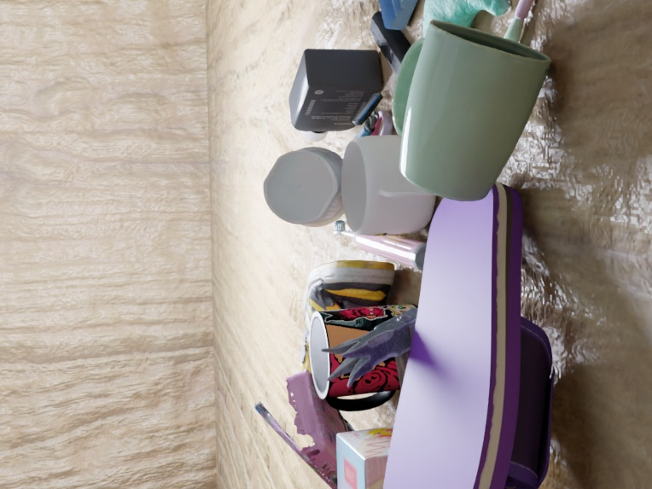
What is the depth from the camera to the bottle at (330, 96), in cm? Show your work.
Edge pixels: (290, 90), (381, 90)
Real size across the line of sight: about 10.6 cm
Apparent size = 381 - 290 = 91 px
Focal length: about 780 px
Depth = focal length * real size / apparent size = 780 * 10.6 / 91 = 90.9 cm
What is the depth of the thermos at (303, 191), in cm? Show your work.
Edge pixels: (308, 147), (308, 226)
Real size across the line of sight: about 8.7 cm
Apparent size = 226 - 147 = 79 px
Depth = focal length * real size / apparent size = 780 * 8.7 / 79 = 85.9 cm
